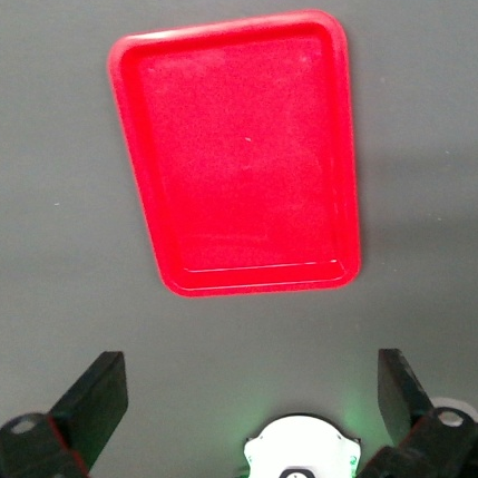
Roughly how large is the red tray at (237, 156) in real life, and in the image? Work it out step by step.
Actual size ≈ 33.1 cm
Edge pixels: (223, 23), (256, 293)
Size in pixels = √((256 - 223)² + (293 - 23)²) = 272 px
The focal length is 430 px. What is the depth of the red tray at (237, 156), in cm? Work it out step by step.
Distance from the camera = focal length · actual size / size in pixels = 430 · 33.1 / 272 = 52.3 cm
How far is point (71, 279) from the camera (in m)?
0.618
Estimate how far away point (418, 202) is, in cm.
53.7
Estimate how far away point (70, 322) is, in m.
0.647
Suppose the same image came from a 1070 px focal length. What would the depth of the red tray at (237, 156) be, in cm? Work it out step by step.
Distance from the camera = focal length · actual size / size in pixels = 1070 · 33.1 / 272 = 130.2 cm
